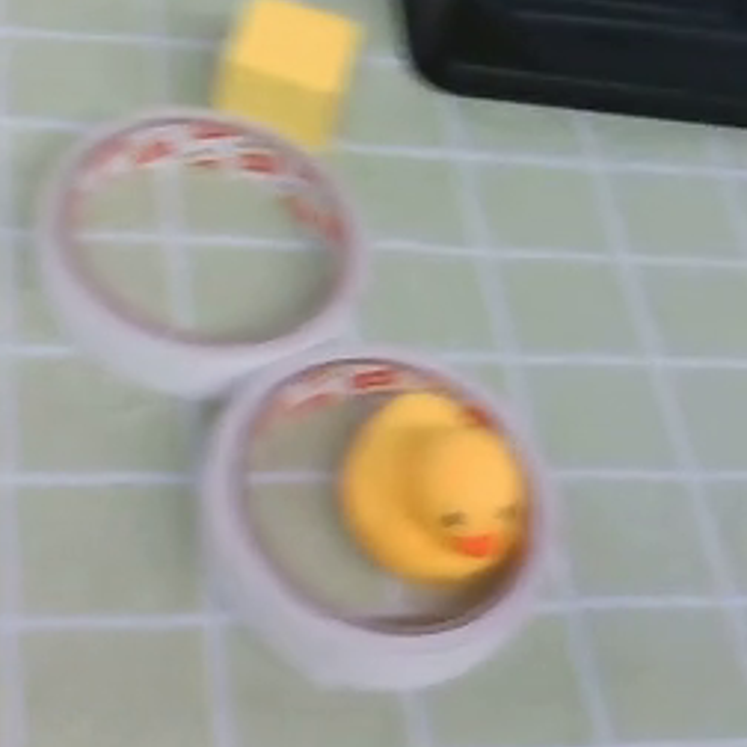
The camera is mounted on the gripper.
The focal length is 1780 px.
Turned a quarter turn counterclockwise, would the duck @ <434, 490> sit above the tape roll @ <137, 345> in the picture?
Yes
If the tape roll @ <137, 345> is pushed straight away from the duck @ <434, 490>, which way does the tape roll @ <137, 345> slide in the image, right or left?
Left
